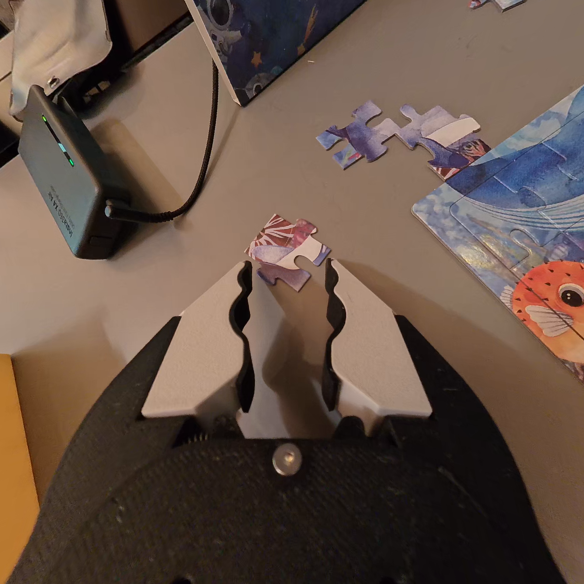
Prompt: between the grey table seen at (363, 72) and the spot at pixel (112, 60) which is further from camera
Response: the spot at pixel (112, 60)

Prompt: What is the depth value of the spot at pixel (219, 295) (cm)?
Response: 10.5 centimeters

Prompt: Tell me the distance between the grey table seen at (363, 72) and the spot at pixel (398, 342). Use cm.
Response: 20.4 centimeters

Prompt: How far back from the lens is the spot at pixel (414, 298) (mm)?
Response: 139 millimeters

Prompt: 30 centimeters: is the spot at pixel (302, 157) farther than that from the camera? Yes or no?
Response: no

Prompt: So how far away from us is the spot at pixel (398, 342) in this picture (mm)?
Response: 84 millimeters

